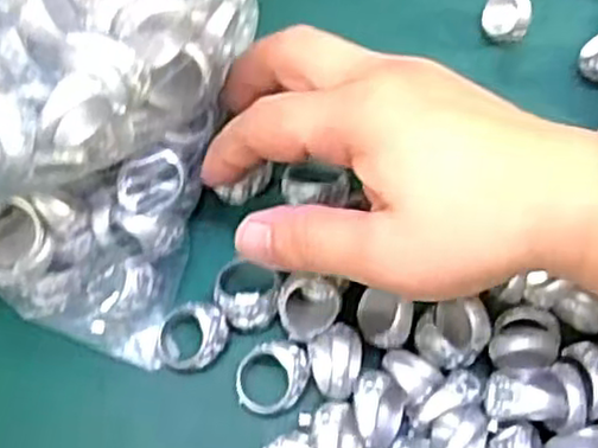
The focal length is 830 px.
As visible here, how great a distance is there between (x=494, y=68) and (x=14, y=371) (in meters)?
0.218

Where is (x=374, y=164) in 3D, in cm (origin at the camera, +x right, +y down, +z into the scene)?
(2.2, -1.7, 23.6)

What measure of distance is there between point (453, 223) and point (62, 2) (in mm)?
139

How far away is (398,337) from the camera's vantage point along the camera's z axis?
0.281 metres

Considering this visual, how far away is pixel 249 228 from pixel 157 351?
6.4cm

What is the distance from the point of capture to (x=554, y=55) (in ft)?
1.109

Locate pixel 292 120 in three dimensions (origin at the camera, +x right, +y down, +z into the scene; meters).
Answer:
(-0.002, -0.031, 0.251)

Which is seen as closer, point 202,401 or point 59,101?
point 59,101

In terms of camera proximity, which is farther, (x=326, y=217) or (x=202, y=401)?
(x=202, y=401)

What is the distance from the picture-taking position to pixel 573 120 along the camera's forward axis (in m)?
0.334

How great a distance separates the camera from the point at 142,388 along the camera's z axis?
0.298 m

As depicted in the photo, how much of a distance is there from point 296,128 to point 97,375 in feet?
0.382

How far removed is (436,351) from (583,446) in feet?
0.184

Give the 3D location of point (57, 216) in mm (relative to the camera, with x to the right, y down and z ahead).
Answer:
(-80, -3, 285)

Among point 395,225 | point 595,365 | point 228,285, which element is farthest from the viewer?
point 228,285

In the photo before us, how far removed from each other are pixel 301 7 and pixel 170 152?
9.9cm

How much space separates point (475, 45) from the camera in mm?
345

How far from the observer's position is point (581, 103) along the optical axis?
0.333 metres

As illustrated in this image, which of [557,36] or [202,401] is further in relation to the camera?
[557,36]

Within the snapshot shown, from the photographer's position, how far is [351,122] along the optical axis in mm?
239

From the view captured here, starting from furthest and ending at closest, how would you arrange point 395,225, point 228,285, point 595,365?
point 228,285 → point 595,365 → point 395,225

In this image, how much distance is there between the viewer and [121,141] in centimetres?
26.8

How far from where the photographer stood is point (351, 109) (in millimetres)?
241
